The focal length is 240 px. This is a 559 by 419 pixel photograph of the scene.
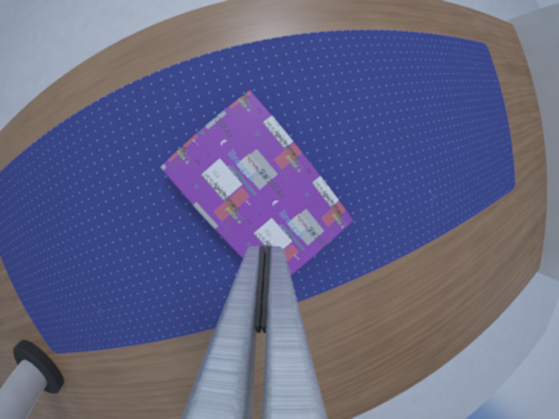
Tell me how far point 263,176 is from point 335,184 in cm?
6.5

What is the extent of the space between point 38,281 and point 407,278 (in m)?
0.40

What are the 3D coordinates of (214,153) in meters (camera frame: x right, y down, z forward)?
(-0.042, -0.036, 0.149)

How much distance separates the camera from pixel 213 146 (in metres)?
0.15

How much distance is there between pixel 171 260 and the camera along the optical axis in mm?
179

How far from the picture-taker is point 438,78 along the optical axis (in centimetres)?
19.1

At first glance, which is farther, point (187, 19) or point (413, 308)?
point (413, 308)

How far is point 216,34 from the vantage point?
6.04 inches

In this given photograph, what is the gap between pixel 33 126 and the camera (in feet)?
0.44

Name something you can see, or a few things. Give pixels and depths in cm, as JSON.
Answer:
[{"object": "box", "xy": [257, 185], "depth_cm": 15.8}]

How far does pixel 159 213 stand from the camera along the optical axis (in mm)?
171

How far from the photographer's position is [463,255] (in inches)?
9.37

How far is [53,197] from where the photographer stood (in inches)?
5.87

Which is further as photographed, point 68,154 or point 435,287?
point 435,287

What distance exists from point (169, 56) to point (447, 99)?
0.27 meters

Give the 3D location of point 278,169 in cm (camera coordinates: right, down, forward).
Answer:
(-0.1, -2.6, 15.8)

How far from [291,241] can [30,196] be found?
25.3 centimetres

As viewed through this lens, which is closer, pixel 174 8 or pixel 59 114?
pixel 59 114
